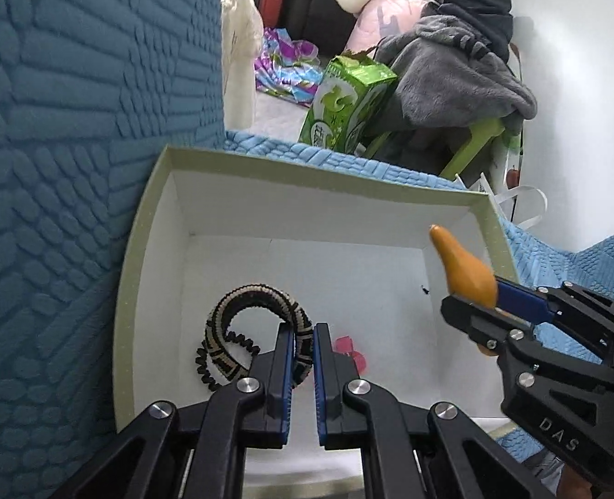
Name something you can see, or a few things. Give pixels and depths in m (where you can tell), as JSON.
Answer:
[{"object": "pale green box", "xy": [140, 250], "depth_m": 0.125}, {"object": "black-and-beige woven bangle", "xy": [237, 306]}]

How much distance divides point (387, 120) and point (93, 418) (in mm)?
816

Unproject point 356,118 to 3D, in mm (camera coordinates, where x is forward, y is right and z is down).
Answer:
(670, 130, -340)

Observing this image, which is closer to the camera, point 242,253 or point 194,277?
point 194,277

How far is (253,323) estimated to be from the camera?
8.52 inches

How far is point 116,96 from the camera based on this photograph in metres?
0.087

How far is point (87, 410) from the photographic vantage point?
0.260 ft

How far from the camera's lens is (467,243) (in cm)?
21.6

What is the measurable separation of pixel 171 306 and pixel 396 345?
19.0 centimetres

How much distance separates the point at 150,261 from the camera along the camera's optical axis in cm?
13.9

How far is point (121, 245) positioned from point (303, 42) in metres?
1.335

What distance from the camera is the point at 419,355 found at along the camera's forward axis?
236 millimetres

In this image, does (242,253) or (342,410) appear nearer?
(342,410)

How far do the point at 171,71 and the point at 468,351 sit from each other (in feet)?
0.982

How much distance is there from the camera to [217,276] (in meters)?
0.225

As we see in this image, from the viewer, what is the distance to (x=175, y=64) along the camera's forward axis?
13.0cm

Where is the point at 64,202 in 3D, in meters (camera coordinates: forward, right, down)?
(0.072, -0.086, -0.018)

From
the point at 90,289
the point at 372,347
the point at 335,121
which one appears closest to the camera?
the point at 90,289
